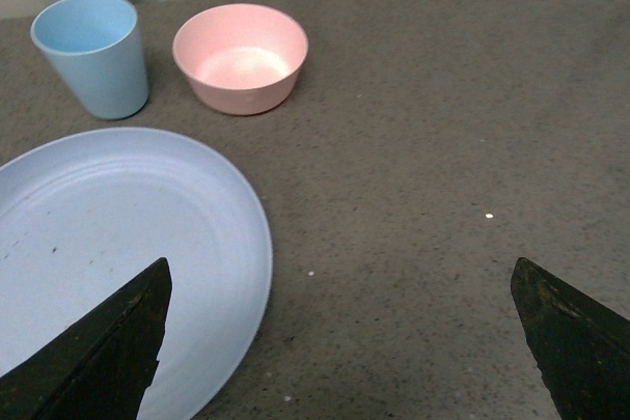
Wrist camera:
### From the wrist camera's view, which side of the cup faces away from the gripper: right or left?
left

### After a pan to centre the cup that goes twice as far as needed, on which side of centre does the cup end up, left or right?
right

